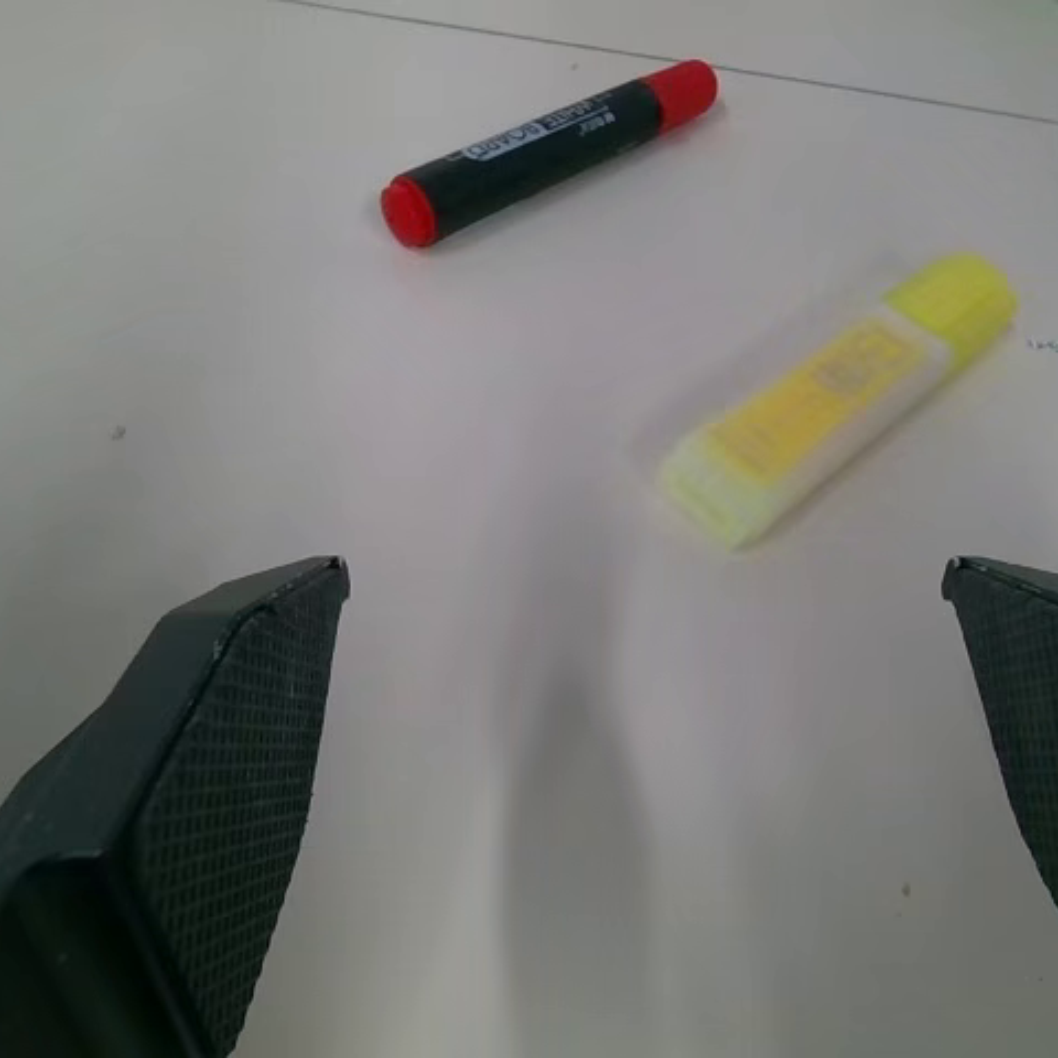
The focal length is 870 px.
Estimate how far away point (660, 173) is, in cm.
25.6
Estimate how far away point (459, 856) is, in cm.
13.0
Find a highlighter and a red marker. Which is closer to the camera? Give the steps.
Highlighter: at (845, 393), depth ≈ 18.9 cm
Red marker: at (547, 153), depth ≈ 23.2 cm
Comparison: 18.9 < 23.2
Closer to the camera: highlighter
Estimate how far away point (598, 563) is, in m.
0.17
